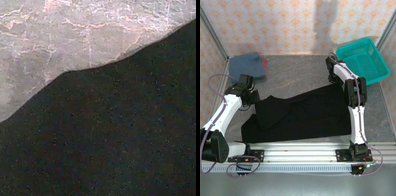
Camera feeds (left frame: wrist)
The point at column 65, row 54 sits twenty-one centimetres from the camera.
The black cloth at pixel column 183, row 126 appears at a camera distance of twenty centimetres.
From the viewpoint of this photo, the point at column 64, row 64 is twenty-one centimetres away.
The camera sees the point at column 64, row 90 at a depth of twenty centimetres.
